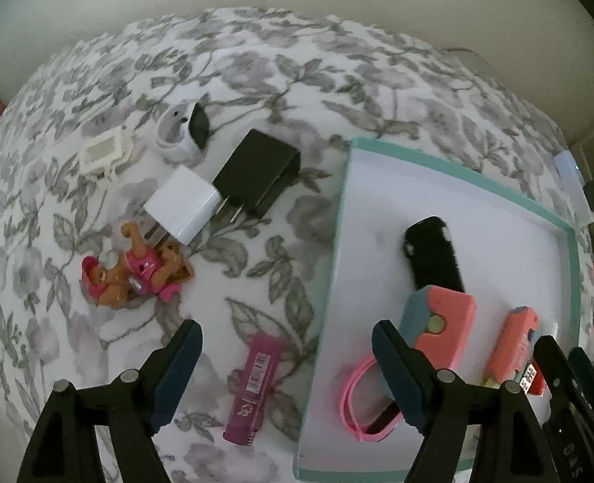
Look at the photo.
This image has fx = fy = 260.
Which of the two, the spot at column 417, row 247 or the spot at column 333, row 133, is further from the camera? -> spot at column 333, row 133
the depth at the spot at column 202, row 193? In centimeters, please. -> 16.1
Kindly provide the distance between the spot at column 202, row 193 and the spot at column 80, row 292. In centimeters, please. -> 14.1
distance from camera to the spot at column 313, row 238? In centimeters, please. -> 18.1
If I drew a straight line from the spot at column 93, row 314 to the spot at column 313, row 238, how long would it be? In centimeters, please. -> 18.6
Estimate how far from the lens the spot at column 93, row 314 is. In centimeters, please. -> 15.6
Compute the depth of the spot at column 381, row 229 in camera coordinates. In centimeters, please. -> 18.1
